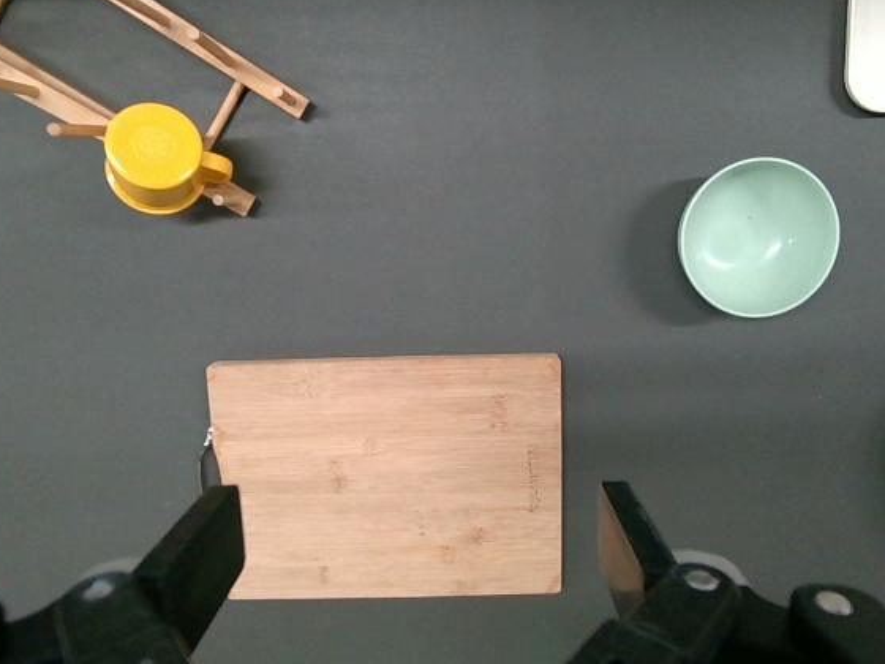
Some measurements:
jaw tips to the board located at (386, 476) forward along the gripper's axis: 41.0 centimeters
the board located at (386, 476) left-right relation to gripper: Left
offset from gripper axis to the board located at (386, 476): 6.3 centimeters to the left and 15.2 centimeters down
